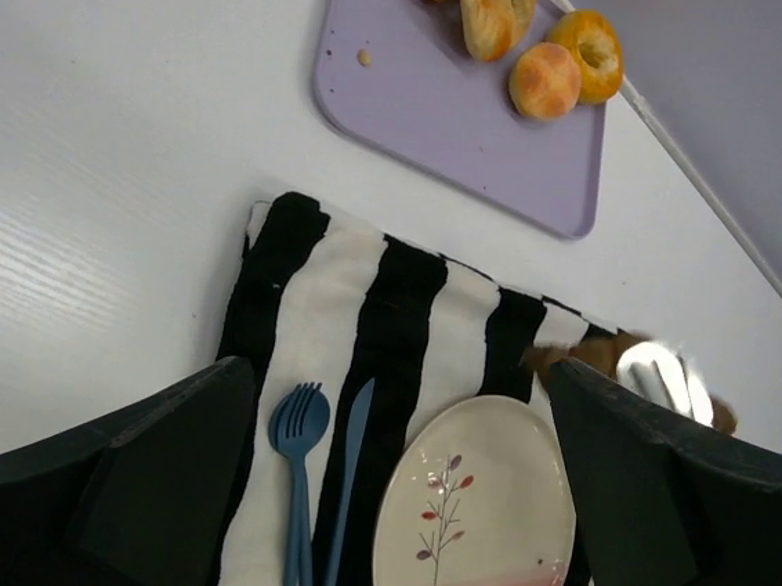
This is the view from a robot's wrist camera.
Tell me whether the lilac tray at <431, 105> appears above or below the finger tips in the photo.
Above
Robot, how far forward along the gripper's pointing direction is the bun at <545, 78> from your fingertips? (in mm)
354 mm
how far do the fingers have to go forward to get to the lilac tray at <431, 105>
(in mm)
308 mm
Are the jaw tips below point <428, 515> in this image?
No
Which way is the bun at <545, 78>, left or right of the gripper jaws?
Right
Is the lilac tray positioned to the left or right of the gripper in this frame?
Right
